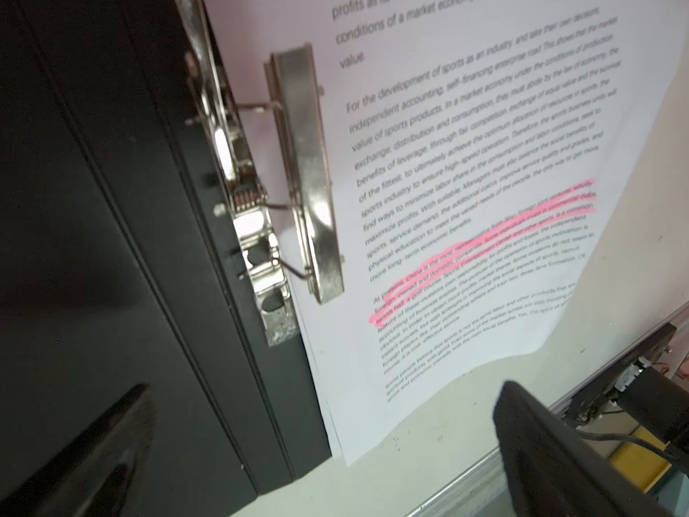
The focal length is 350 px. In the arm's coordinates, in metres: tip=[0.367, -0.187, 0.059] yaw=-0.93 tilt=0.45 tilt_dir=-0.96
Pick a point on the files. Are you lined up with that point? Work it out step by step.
Files: pixel (465, 119)
Spot straight below the gripper: (264, 303)
Offset right in the picture ≈ 0.087 m
Offset up in the picture ≈ 0.055 m
Picture right, in the arm's axes = (cos(yaw), sin(yaw)) = (cos(-0.93), sin(-0.93)) = (0.598, -0.802)
Picture up, in the arm's axes = (-sin(yaw), cos(yaw)) = (0.802, 0.598)
Move = offset right × picture right + offset up × picture up = 0.087 × (0.598, -0.802) + 0.055 × (0.802, 0.598) = (0.096, -0.037) m
Target = tip + move = (0.367, -0.187) + (0.096, -0.037) = (0.463, -0.224) m
Distance to move = √(0.096² + (-0.037)²) = 0.103 m
Lined up (within 0.02 m)? 0.103 ≥ 0.02, so no
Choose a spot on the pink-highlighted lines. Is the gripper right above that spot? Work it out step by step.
Pink-highlighted lines: pixel (482, 249)
Spot straight below the gripper: (264, 303)
Offset right in the picture ≈ 0.118 m
Offset up in the picture ≈ -0.013 m, after correcting for the viewing angle (in raw pixels, the point is above the landing spot)
Picture right, in the arm's axes = (cos(yaw), sin(yaw)) = (cos(-0.93), sin(-0.93)) = (0.598, -0.802)
Picture up, in the arm's axes = (-sin(yaw), cos(yaw)) = (0.802, 0.598)
Move = offset right × picture right + offset up × picture up = 0.118 × (0.598, -0.802) + (-0.013) × (0.802, 0.598) = (0.060, -0.102) m
Target = tip + move = (0.367, -0.187) + (0.060, -0.102) = (0.427, -0.289) m
Distance to move = √(0.060² + (-0.102)²) = 0.118 m
Lined up (within 0.02 m)? 0.118 ≥ 0.02, so no
